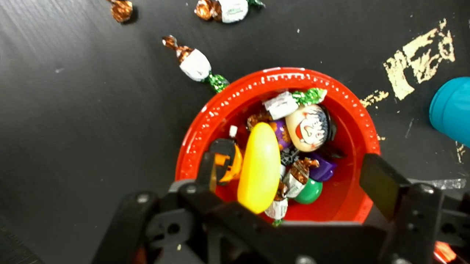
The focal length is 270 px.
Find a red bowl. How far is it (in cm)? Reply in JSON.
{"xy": [343, 204], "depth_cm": 24.0}
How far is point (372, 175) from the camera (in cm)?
14.6
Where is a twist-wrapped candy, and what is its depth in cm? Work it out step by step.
Position in the image: (195, 65)
Opposite edges: (184, 72), (202, 53)
Apparent size = sqrt((202 - 184)^2 + (72 - 53)^2) = 26 px
Actual size: about 2.1 cm
Distance = focal length * actual size / apparent size = 270 * 2.1 / 26 = 21.8 cm
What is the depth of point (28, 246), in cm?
25.6
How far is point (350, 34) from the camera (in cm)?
25.1
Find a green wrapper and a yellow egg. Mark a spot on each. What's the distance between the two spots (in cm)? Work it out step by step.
Green wrapper: at (310, 97), depth: about 20.2 cm
Yellow egg: at (258, 183), depth: about 19.7 cm
Gap across the image: about 7.5 cm
Depth gap = 20.2 - 19.7 = 0.5 cm
Straight-line distance = sqrt(gap across the image^2 + depth gap^2) = sqrt(7.5^2 + 0.5^2) = 7.5 cm
